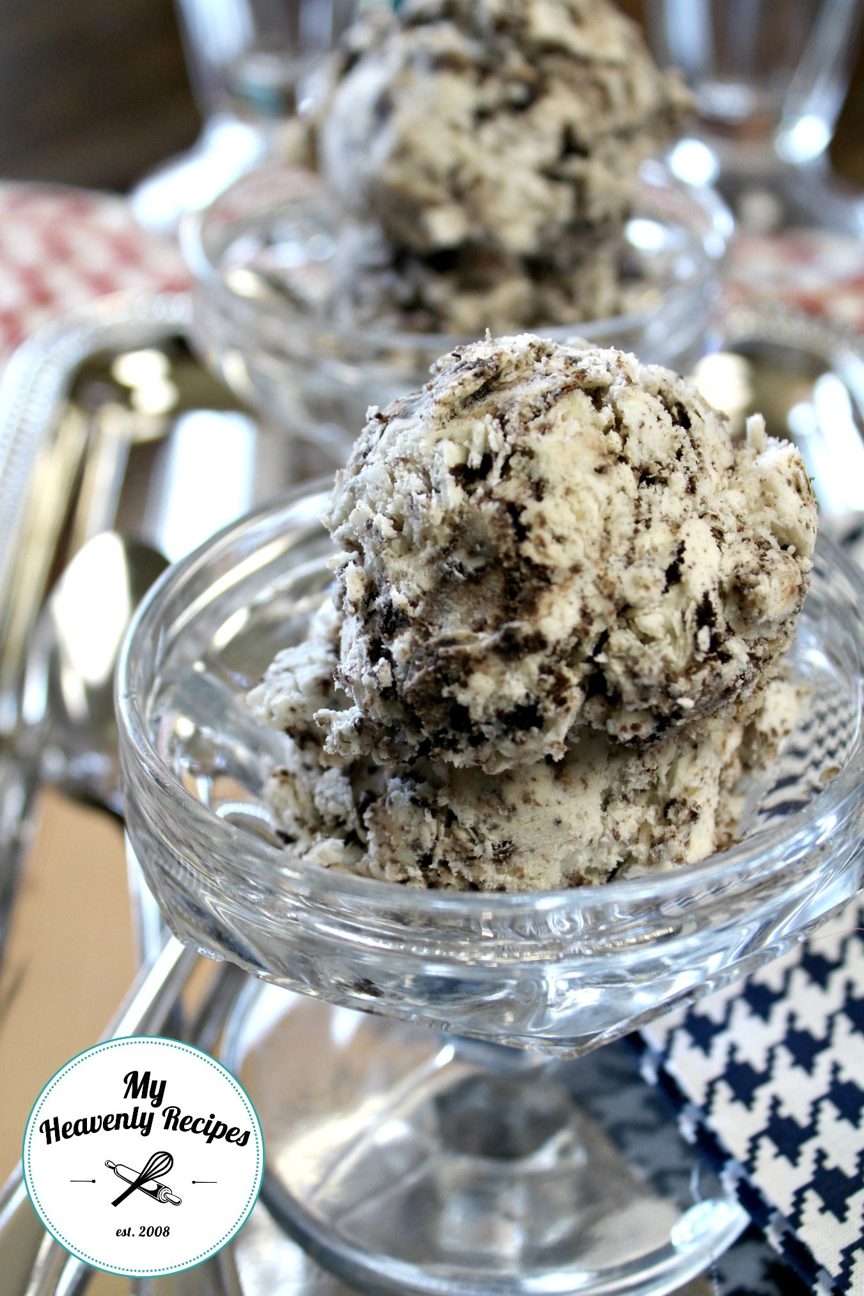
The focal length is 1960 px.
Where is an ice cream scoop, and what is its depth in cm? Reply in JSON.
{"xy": [558, 560], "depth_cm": 21.0}
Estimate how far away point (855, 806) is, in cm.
22.1
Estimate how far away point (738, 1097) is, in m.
0.26
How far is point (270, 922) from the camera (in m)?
0.22
